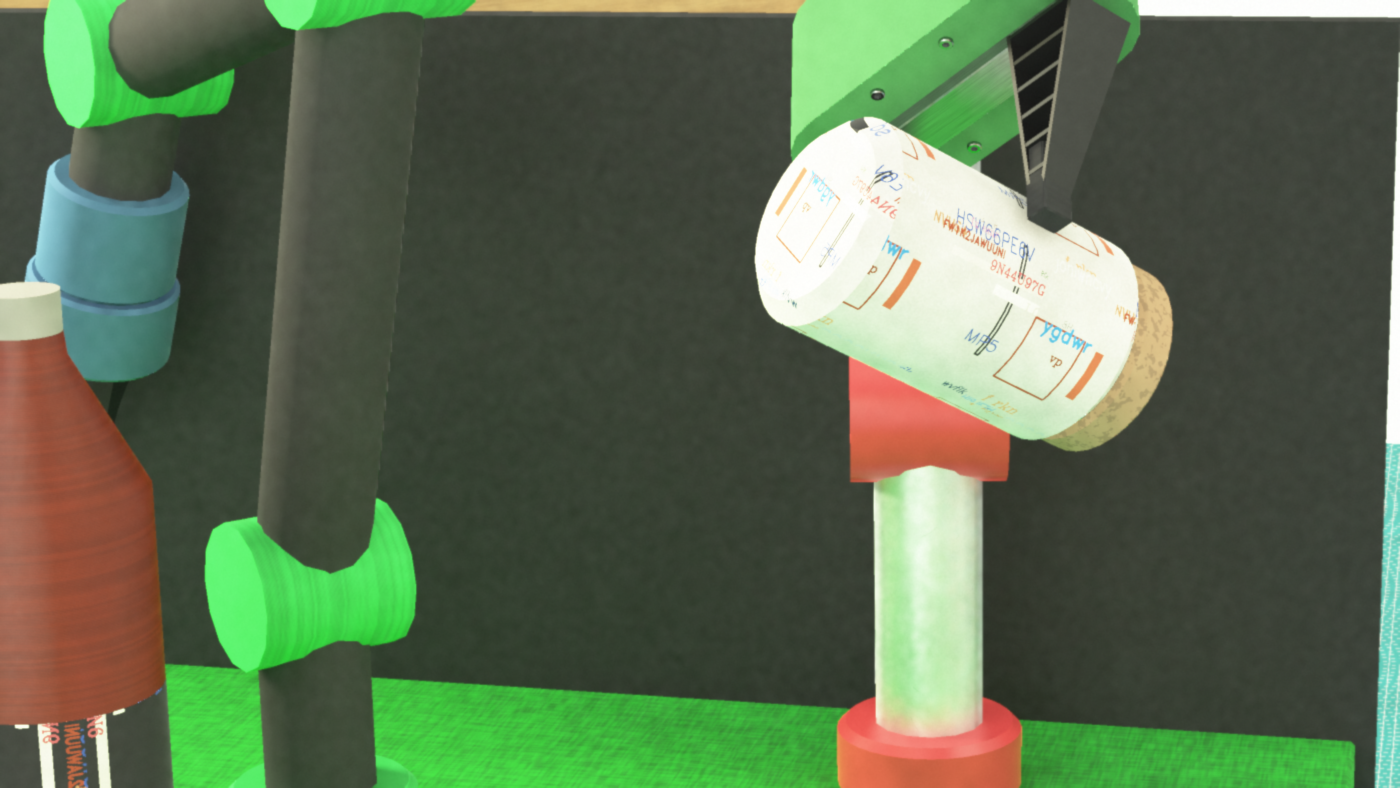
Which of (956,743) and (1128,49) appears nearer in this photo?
(1128,49)

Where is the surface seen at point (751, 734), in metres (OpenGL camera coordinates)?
(0.026, -0.174, -1.518)

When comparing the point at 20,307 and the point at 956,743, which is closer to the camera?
the point at 20,307

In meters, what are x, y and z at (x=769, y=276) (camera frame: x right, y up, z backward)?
(0.022, 0.036, -0.918)

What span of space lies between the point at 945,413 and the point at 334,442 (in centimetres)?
28.3

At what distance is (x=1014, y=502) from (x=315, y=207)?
1.441ft

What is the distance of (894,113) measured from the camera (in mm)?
995

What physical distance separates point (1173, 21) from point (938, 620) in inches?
12.18

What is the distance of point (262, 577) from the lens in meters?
1.30

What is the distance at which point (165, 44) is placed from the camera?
136.9 centimetres

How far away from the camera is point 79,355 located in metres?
1.51

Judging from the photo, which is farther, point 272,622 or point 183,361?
point 183,361

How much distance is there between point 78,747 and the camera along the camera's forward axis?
3.644 ft

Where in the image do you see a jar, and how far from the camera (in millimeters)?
[960,288], 899 millimeters

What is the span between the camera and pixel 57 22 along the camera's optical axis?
146.8 centimetres

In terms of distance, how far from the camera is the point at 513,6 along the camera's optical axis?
17.190 feet

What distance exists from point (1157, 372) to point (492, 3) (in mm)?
4342

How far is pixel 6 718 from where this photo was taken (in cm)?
110.4
